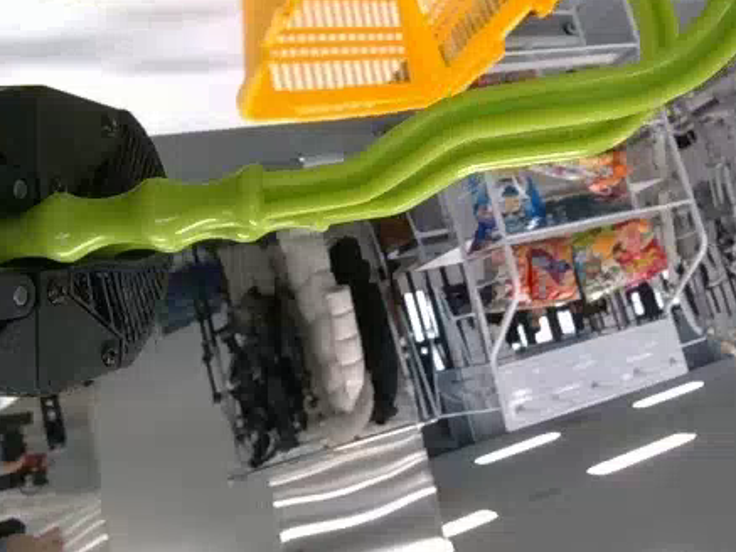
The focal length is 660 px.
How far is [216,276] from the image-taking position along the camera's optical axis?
4204mm

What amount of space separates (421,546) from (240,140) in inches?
108.03

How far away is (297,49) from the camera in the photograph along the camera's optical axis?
73.3cm

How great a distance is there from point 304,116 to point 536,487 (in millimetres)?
6149

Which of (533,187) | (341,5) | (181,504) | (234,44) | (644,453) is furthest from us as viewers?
(644,453)

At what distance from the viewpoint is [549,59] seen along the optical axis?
2030mm

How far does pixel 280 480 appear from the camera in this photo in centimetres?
400.6

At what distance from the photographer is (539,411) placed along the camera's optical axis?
6.572 ft

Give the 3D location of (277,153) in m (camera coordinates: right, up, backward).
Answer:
(-0.469, 0.634, -3.417)

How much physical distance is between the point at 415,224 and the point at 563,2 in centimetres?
208.1

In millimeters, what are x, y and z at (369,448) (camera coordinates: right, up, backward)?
(13, -1066, -4168)

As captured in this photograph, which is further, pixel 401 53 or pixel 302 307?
pixel 302 307

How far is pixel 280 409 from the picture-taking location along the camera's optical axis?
3.509 m

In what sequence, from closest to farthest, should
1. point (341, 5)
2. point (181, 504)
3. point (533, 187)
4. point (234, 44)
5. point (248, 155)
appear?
point (341, 5) → point (234, 44) → point (533, 187) → point (248, 155) → point (181, 504)

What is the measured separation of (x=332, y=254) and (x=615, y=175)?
211.9cm

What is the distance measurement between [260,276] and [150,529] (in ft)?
5.226

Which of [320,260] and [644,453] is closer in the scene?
[320,260]

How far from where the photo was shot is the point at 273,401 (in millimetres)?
3517

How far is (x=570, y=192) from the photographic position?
7.811 feet

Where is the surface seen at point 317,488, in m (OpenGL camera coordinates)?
(-0.301, -1.277, -4.062)

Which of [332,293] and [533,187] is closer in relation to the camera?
[533,187]

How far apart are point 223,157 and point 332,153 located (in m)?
0.614

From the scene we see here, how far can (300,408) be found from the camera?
3.685 meters
